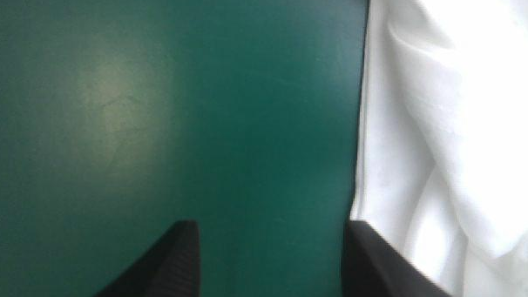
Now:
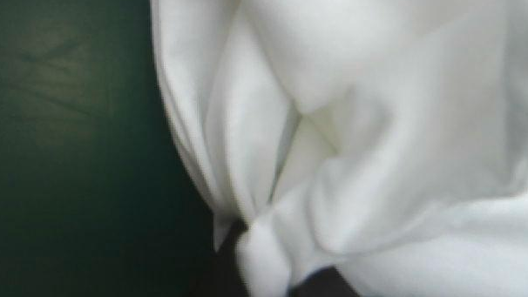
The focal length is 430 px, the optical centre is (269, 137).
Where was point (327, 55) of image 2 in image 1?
[466, 209]
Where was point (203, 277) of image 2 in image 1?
on the gripper
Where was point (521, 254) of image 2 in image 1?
out of view
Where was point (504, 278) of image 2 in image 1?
out of view
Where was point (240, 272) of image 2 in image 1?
on the gripper
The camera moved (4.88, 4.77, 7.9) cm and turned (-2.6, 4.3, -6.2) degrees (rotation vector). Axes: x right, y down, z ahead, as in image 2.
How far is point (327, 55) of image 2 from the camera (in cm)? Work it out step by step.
In image 1: (466, 209)
Lens distortion: small
Corrected for the turn = (466, 209) rotated by (2.6, -4.3, 6.2) degrees = (420, 206)
Parallax in y = 206 − 55 = 151 px
Pixels from centre = 206 − 137 = 69 px
Depth = (focal length × move down − pixels from centre × move ahead) ÷ parallax = (430 × 4.77 − 69 × 7.9) ÷ 151 = (2051.1 − 545.1) ÷ 151 = 1506 ÷ 151 = 10.0 cm
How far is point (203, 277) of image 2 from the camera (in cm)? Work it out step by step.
In image 1: it moves with the camera, so can't triangulate
Estimated depth ≈ 8.7 cm
